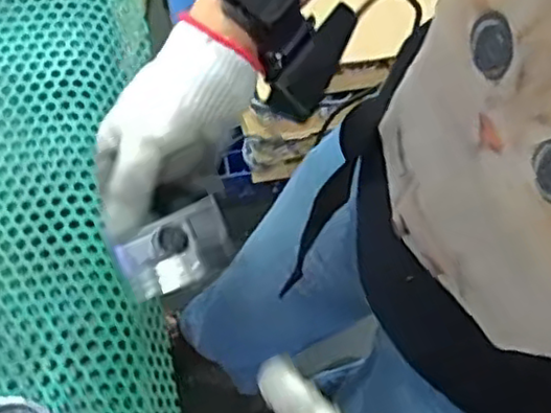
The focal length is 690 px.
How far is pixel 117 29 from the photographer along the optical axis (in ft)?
2.00

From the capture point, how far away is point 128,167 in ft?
1.24

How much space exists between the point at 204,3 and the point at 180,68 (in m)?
0.04

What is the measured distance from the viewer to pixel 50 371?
0.47m

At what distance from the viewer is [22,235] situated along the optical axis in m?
0.50

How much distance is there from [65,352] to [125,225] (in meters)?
0.15

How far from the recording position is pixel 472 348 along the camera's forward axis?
40.7cm

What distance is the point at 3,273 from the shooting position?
1.607ft

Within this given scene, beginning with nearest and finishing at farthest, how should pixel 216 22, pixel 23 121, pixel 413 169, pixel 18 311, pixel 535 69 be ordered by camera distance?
pixel 535 69 → pixel 413 169 → pixel 216 22 → pixel 18 311 → pixel 23 121

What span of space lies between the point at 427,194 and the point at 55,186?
32.2cm

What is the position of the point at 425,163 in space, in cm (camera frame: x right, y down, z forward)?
(5.9, -1.7, 29.3)

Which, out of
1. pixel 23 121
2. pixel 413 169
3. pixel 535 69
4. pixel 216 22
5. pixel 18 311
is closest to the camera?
pixel 535 69

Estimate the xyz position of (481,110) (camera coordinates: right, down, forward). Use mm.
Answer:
(67, -31, 245)

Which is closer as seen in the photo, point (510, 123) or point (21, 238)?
point (510, 123)

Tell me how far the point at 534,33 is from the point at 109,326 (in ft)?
1.18

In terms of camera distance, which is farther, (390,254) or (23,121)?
(23,121)

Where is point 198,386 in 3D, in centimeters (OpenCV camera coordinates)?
(-13.1, 30.3, 114.8)

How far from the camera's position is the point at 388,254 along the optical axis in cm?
41.5

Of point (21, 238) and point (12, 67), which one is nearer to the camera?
point (21, 238)

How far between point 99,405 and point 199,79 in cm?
23.8

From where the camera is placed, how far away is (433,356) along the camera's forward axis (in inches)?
16.07

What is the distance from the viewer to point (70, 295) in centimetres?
49.0

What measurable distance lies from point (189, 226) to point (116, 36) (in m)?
0.27
